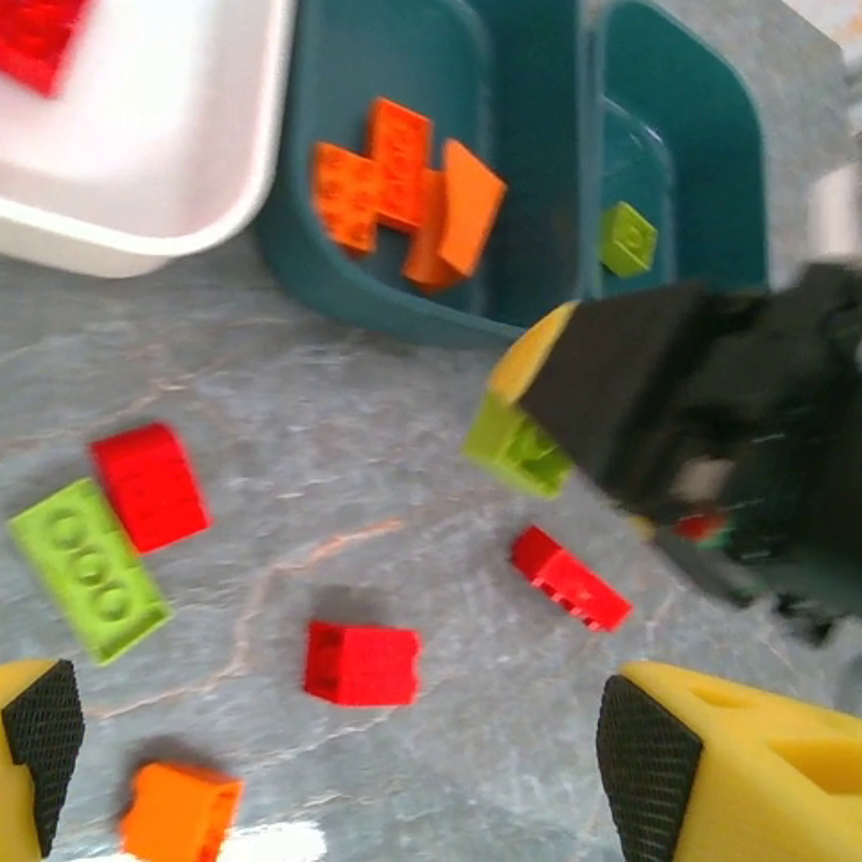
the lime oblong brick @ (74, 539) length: 6.4 cm
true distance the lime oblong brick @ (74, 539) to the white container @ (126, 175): 15.4 cm
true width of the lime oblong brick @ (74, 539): 3.3 cm
